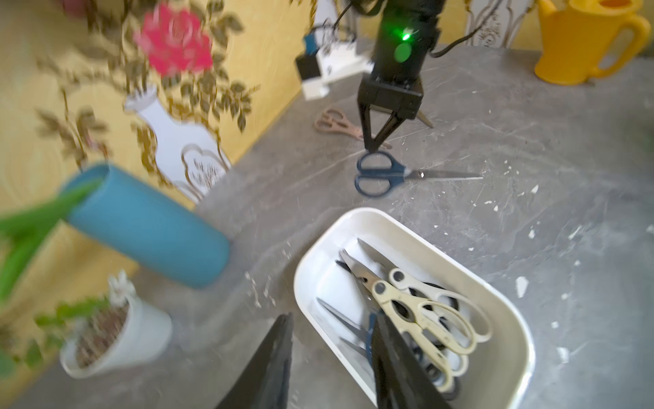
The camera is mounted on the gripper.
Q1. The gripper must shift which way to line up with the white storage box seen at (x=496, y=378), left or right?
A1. right

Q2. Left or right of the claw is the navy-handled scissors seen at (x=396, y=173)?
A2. right

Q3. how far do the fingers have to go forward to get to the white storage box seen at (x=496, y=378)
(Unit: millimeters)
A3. 67 millimeters

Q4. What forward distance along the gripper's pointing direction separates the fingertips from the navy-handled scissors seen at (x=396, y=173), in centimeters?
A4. 32.6 centimeters

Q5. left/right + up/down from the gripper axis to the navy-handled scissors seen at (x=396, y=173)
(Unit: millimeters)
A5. 122 millimeters to the right / 63 millimeters down

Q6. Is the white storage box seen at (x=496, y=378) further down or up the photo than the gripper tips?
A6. down

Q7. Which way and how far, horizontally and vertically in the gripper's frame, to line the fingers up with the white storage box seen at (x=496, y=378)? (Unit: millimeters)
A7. 170 millimeters to the right / 170 millimeters down

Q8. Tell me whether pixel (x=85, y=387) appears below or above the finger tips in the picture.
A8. below

